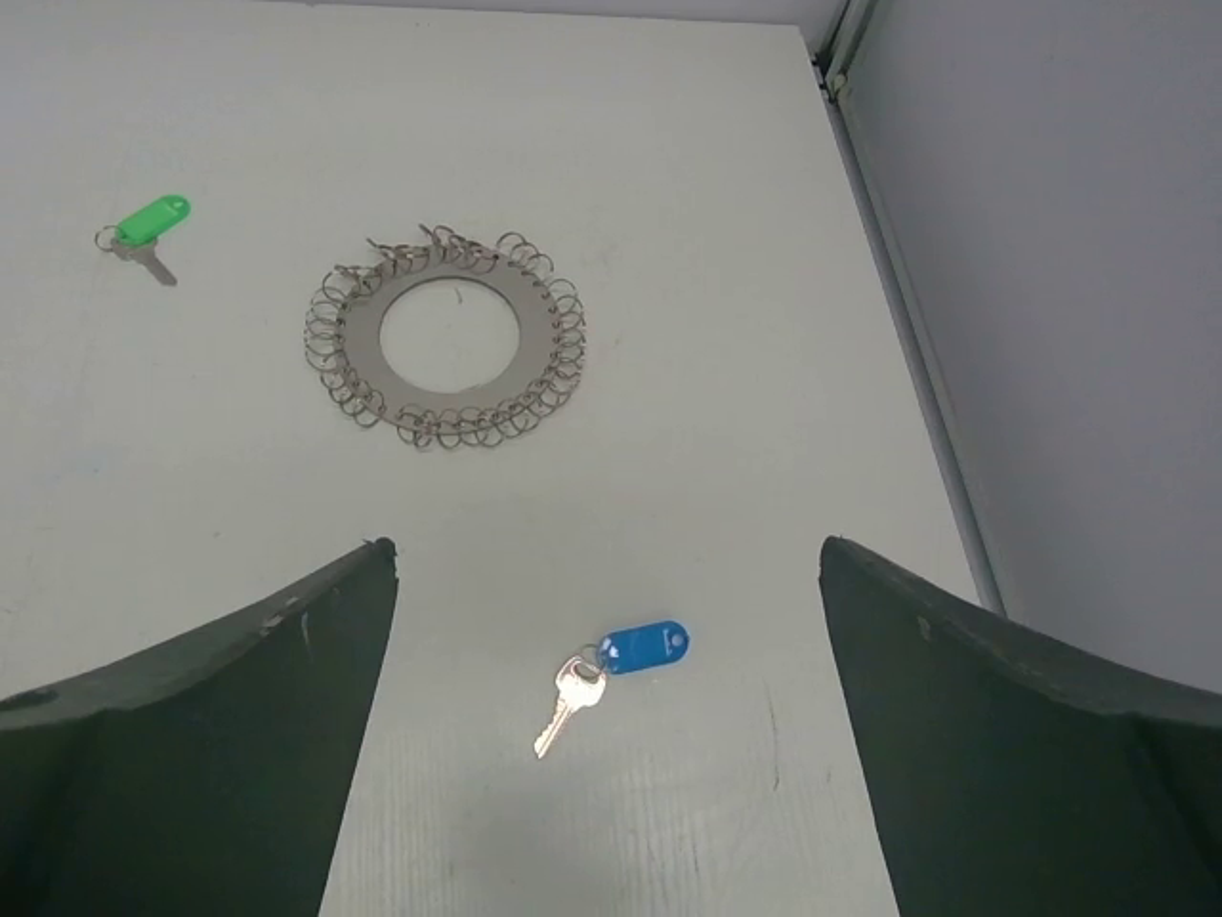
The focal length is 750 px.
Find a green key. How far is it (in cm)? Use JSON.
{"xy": [167, 211], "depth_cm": 46.5}
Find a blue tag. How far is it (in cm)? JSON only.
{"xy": [655, 644], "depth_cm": 38.4}
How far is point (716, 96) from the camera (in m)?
0.58
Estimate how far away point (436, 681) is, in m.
0.37
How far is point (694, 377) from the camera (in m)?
0.47
